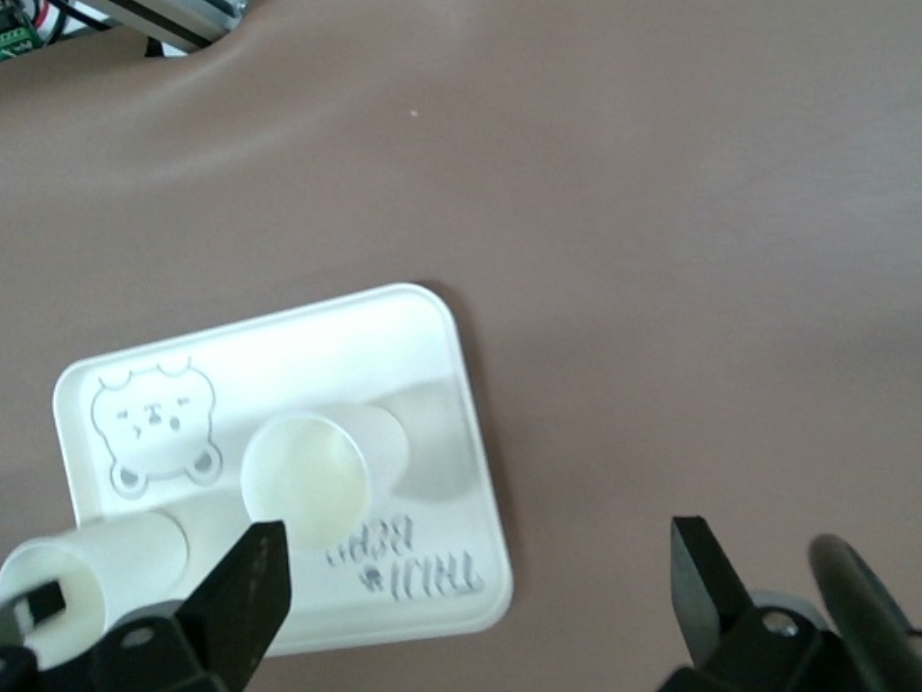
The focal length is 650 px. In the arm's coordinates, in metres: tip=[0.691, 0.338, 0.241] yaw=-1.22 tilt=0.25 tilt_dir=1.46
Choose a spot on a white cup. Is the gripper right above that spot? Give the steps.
White cup: at (121, 565)
Spot straight below the gripper: (589, 387)
Gap right in the picture ≈ -0.283 m
Gap up in the picture ≈ -0.106 m
Picture right, in the arm's axes = (cos(yaw), sin(yaw)) = (cos(-1.22), sin(-1.22)) = (0.344, -0.939)
Picture up, in the arm's axes = (-sin(yaw), cos(yaw)) = (0.939, 0.344)
Move = gap right × picture right + gap up × picture up = -0.283 × (0.344, -0.939) + (-0.106) × (0.939, 0.344) = (-0.197, 0.229) m
Goal = tip + move = (0.691, 0.338) + (-0.197, 0.229) = (0.494, 0.567) m
Distance to move = √((-0.197)² + 0.229²) = 0.302 m
Lined up (within 0.02 m)? 0.302 ≥ 0.02, so no
